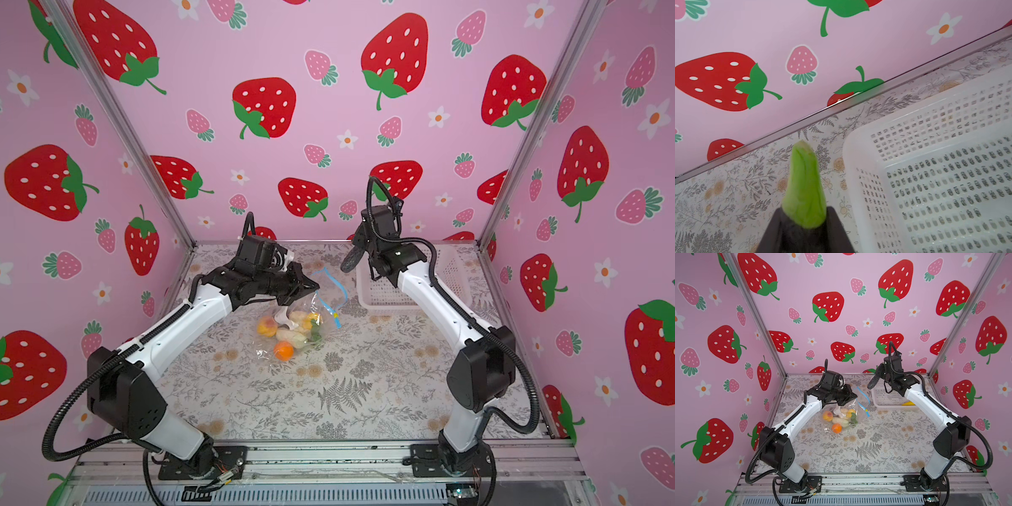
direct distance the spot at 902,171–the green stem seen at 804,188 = 33.6 centimeters
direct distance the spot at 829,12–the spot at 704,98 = 32.5 centimeters
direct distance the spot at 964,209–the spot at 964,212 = 0.3 centimeters
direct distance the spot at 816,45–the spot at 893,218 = 31.5 centimeters
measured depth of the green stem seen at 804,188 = 8.2 centimeters
